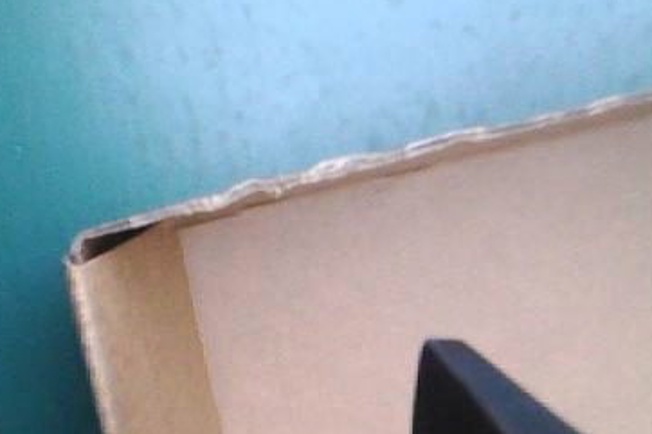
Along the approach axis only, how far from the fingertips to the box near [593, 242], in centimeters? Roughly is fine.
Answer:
Approximately 15 cm.
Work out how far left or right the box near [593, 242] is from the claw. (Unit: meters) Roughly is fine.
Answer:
Right by 0.12 m.
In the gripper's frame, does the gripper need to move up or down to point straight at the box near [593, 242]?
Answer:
Down.
